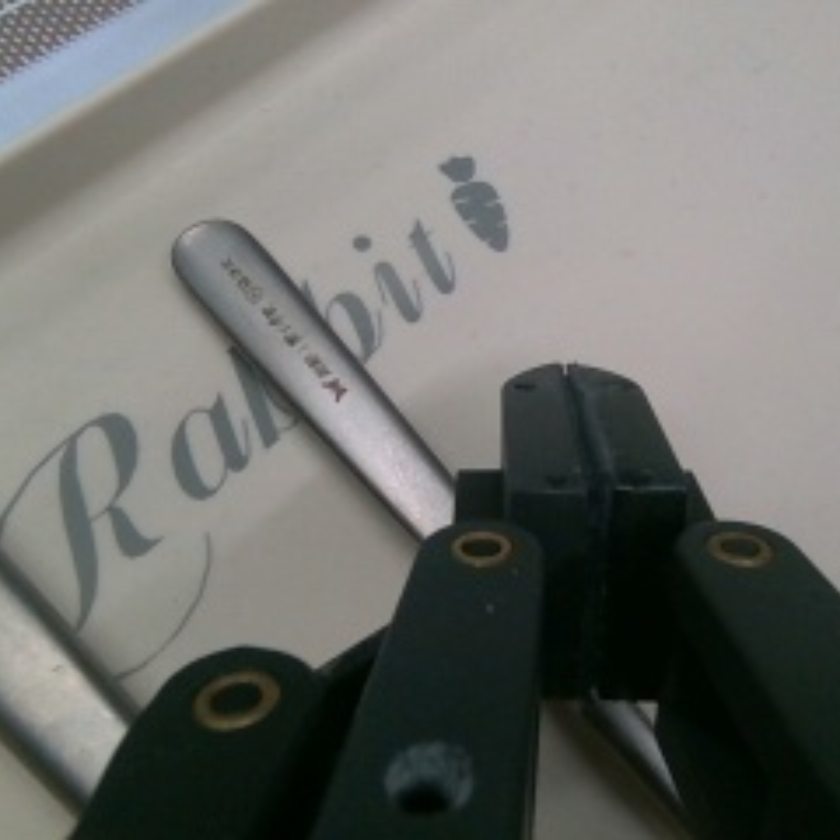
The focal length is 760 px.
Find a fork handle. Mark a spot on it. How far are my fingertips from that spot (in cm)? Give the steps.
Where the fingertips would meet: at (553, 433), depth ≈ 11.2 cm
Fork handle: at (285, 351), depth ≈ 11.6 cm
Forward = object depth - fingertip depth = 11.6 - 11.2 = 0.4 cm
Right of the fingertips ≈ -4.0 cm
Down from the fingertips ≈ -1.2 cm
Straight-line distance = √(forward² + right² + down²) = √(0.4² + (-4.0)² + (-1.2)²) = 4.2 cm
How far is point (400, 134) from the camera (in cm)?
13.3
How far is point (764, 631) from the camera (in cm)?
6.1
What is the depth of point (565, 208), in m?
0.132
